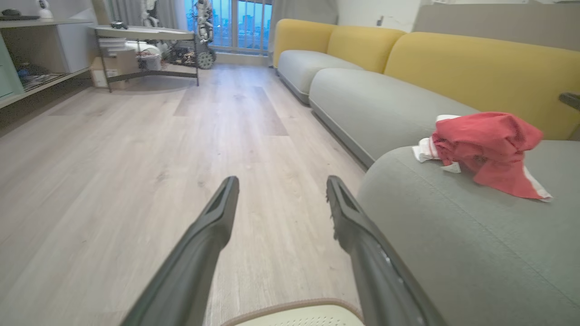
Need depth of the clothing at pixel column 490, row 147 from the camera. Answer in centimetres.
The clothing at pixel column 490, row 147 sits 40.0cm from the camera.
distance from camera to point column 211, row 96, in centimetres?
The depth of point column 211, row 96 is 189.7cm.
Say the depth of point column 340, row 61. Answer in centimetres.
The camera sees point column 340, row 61 at a depth of 200.4cm.
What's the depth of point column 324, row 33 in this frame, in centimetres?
From where the picture was taken, point column 324, row 33 is about 264.5cm away.
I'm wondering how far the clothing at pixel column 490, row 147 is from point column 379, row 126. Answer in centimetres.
Going straight from point column 379, row 126 to the clothing at pixel column 490, row 147 covers 57.1cm.
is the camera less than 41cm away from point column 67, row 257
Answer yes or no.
No
